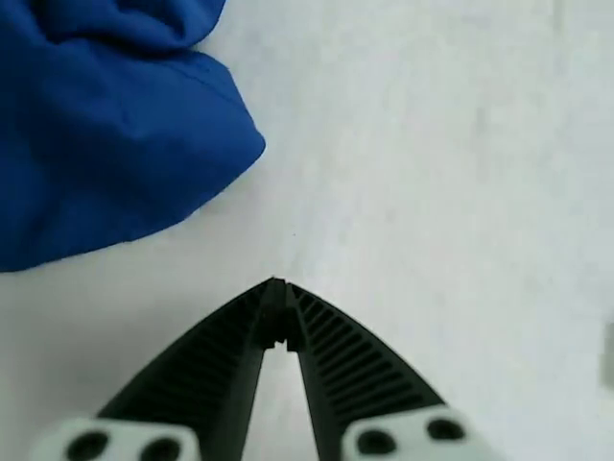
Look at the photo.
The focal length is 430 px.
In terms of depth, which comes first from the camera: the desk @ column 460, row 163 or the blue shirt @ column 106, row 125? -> the blue shirt
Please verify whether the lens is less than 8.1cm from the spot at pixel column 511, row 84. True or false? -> False
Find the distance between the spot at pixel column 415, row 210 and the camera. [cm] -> Its depth is about 16.7cm.
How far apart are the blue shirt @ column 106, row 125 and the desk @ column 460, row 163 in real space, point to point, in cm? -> Straight line: 12.3cm.
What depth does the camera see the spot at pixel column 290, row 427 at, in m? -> The camera is 0.181m from the spot at pixel column 290, row 427.
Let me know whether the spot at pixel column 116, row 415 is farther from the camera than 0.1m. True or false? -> False
